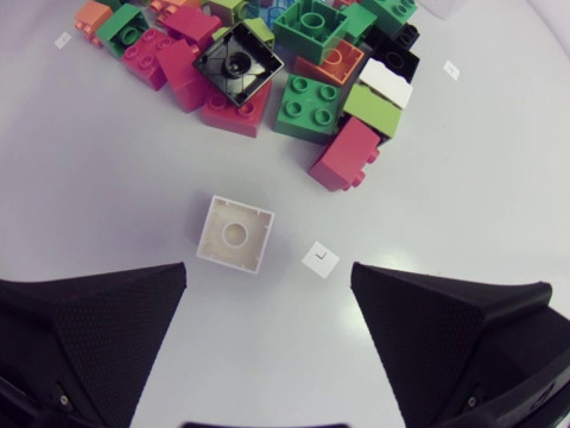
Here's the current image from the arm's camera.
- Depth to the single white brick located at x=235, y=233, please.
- 13.4 centimeters
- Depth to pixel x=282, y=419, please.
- 14.8 centimeters
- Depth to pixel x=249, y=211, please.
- 13.5 centimeters
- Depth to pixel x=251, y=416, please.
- 14.6 centimeters
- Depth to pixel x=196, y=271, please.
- 14.7 centimeters
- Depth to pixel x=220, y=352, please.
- 14.6 centimeters
